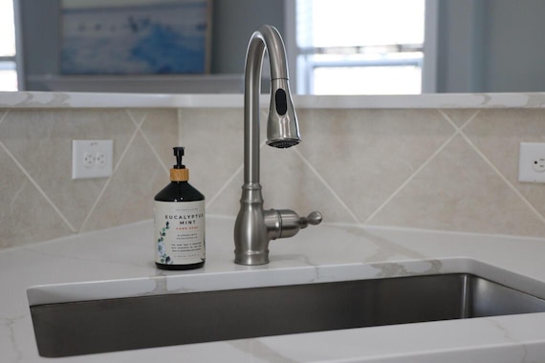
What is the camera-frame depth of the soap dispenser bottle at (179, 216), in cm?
99.2
